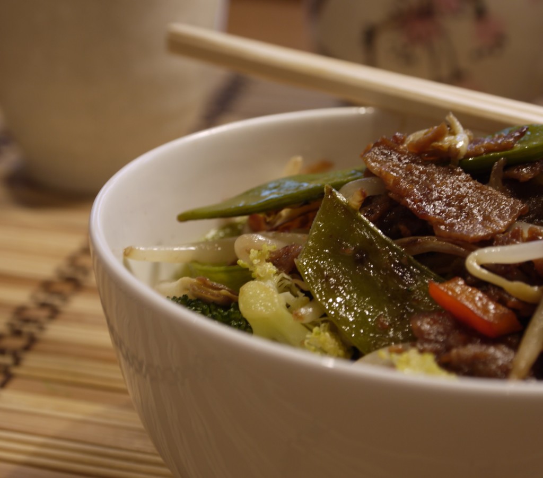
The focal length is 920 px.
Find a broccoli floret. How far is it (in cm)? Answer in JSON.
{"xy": [284, 310], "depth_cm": 21.5}
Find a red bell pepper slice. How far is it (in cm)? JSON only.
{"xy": [474, 307], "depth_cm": 19.6}
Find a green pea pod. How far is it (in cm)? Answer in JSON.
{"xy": [274, 194], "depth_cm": 24.9}
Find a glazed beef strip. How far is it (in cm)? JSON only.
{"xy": [442, 194], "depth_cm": 22.2}
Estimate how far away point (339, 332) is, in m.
0.21
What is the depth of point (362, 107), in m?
0.30
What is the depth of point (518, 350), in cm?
19.1
